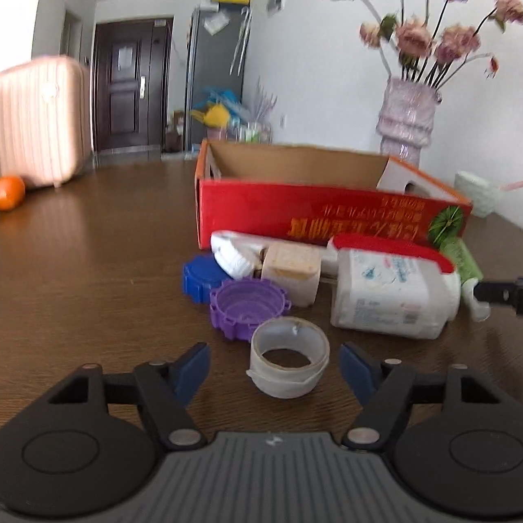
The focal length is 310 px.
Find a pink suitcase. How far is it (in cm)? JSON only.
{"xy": [28, 142], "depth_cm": 35.2}
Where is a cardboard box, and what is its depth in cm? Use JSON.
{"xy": [287, 192], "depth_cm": 26.7}
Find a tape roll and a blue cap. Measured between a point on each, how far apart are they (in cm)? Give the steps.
Tape roll: pixel (296, 334), depth ≈ 18.0 cm
Blue cap: pixel (203, 275), depth ≈ 22.3 cm
Difference in the image plane ≈ 7.5 cm
Depth difference = 22.3 - 18.0 = 4.3 cm
Total distance = sqrt(difference in the image plane^2 + depth difference^2) = sqrt(7.5^2 + 4.3^2) = 8.6 cm
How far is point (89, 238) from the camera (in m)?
0.29
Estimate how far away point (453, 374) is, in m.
0.08
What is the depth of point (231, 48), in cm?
233.7
